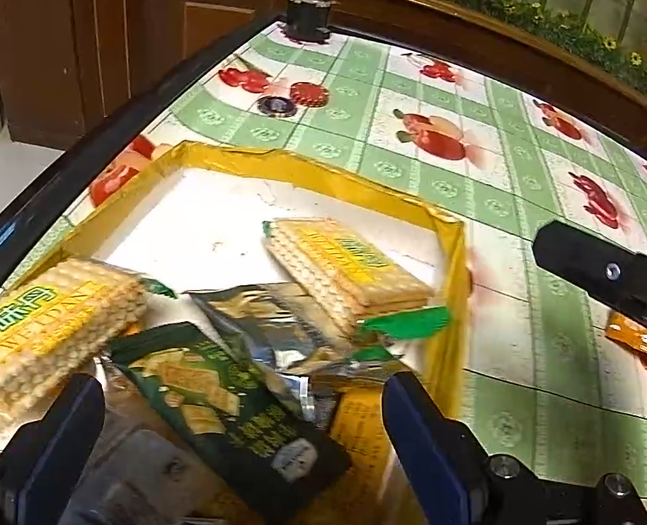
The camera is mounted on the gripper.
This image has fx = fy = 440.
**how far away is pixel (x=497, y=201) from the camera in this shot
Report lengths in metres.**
0.354 m

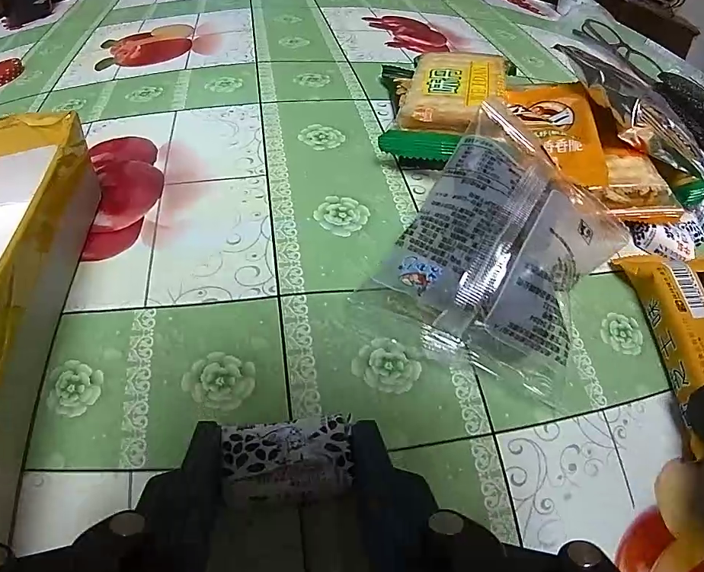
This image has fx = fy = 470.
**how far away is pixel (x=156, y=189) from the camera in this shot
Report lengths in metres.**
0.190 m

